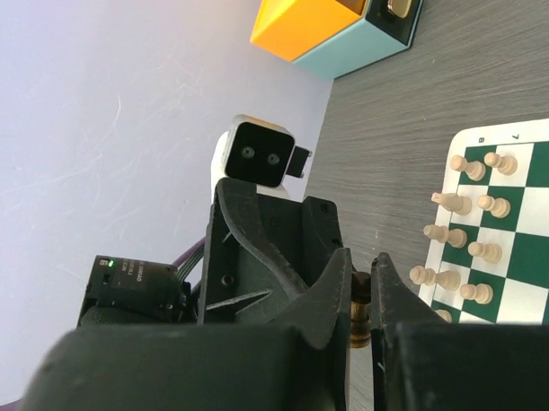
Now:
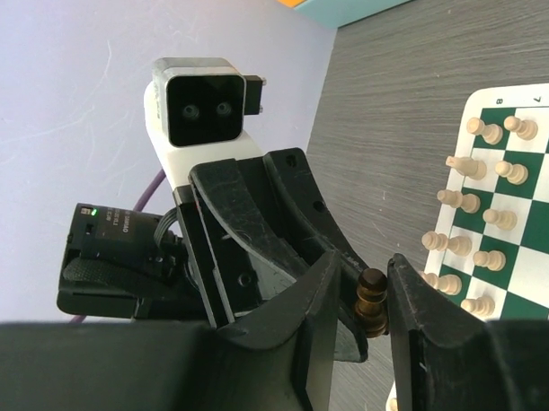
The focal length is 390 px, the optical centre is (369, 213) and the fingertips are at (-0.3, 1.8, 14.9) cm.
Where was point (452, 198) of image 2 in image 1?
[438, 233]
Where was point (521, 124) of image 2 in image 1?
[501, 160]
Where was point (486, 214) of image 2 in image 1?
[471, 246]
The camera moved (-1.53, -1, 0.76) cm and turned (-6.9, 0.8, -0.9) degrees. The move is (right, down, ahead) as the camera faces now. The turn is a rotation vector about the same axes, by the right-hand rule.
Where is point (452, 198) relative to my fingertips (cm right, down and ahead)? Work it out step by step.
Match in image 1: (438, 233)
Lens distortion: small
Without the rotation = (438, 233) rotated by (6.9, -0.8, 0.9) degrees = (432, 187)
Disparity in x = 432 - 452 = -20 px
Pixels from centre = 432 - 369 = 63 px
Depth = (focal length × move right - pixels from centre × move ahead) / disparity = (390 × (-1.53) - 63 × 0.76) / (-20) = (-596.7 - 47.88) / (-20) = -644.58 / (-20) = 32.2 cm
Right of the camera = (x - centre x) × depth / focal length = (452 - 369) × 32.2 / 390 = 6.9 cm
Down from the camera = (y - centre y) × depth / focal length = (198 - 213) × 32.2 / 390 = -1.2 cm
Offset = (right, down, depth) - fingertips = (6.9, -1.2, 32.2) - (-0.3, 1.8, 14.9) = (7.2, -3.0, 17.3) cm
If I closed now, would that point be between the fingertips? no
